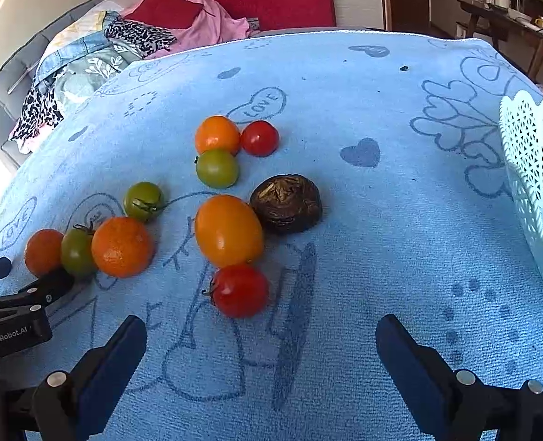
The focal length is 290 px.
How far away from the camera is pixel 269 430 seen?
0.099m

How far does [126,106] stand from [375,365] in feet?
1.401

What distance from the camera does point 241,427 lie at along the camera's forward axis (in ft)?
0.333

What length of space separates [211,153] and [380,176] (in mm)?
117

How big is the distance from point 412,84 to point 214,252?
0.284 m

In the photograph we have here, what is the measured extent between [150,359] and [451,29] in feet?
15.446

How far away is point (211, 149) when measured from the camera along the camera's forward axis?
7.72 inches

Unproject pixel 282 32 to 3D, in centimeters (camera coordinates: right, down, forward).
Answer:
(9.9, -143.5, 183.7)

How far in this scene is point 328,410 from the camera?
0.102 meters

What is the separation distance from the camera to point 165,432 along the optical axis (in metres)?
0.100

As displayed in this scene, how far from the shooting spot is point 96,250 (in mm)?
149

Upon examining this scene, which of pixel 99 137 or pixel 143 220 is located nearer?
pixel 143 220

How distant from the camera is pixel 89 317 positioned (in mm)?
148

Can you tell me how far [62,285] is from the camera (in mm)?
151

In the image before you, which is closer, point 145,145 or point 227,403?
point 227,403

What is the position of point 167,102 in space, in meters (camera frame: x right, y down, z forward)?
(-0.130, -0.152, 0.326)

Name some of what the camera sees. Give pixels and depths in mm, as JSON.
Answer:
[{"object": "red tomato", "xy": [240, 291], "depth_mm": 125}, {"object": "green tomato", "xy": [143, 200], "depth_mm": 180}, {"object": "dark brown fruit", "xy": [286, 202], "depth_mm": 155}, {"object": "large yellow-orange fruit", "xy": [228, 229], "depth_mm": 139}]

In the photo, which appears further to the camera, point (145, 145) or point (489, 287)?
point (145, 145)
